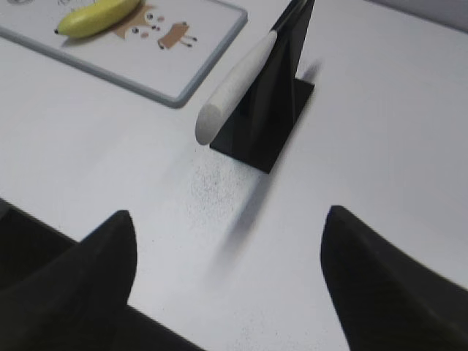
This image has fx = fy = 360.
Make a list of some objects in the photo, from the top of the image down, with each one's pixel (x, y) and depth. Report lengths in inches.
yellow banana: [89, 20]; 19.1 in
white cutting board: [161, 53]; 19.6 in
black metal stand: [257, 132]; 15.5 in

